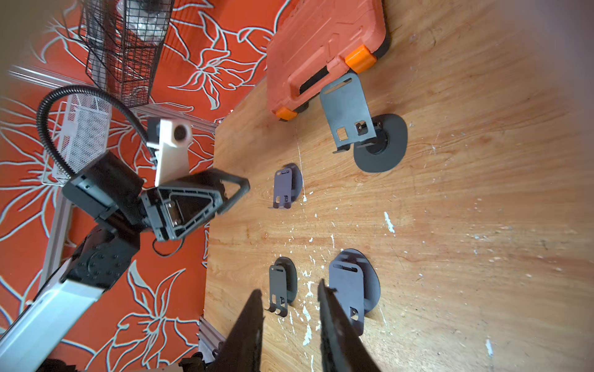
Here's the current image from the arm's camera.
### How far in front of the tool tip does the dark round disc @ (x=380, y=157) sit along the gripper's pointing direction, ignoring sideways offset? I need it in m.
Approx. 0.229 meters.

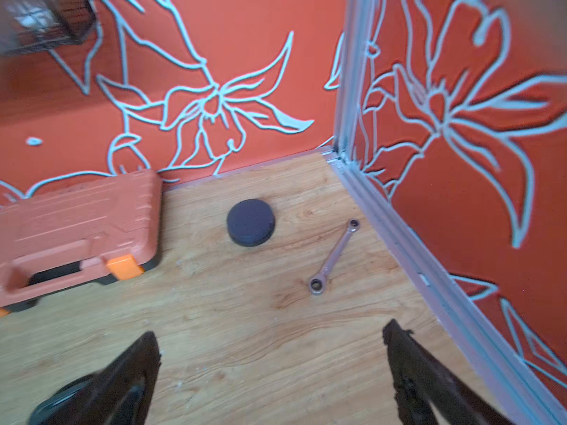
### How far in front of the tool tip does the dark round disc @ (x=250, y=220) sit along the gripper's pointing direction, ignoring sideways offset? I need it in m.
Approx. 0.281 meters.

